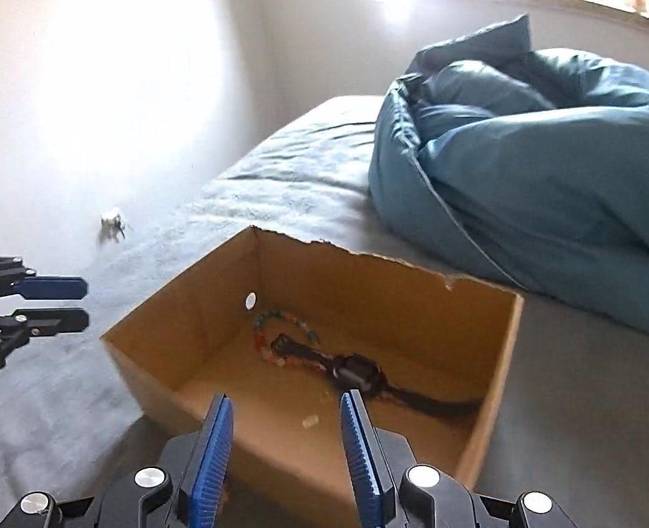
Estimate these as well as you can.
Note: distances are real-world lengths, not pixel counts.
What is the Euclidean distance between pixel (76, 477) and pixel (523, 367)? Around 470 millimeters.
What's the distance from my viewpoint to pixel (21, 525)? Looks like 43 millimeters.
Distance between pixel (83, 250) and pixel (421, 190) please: Roughly 1267 millimeters in a straight line.
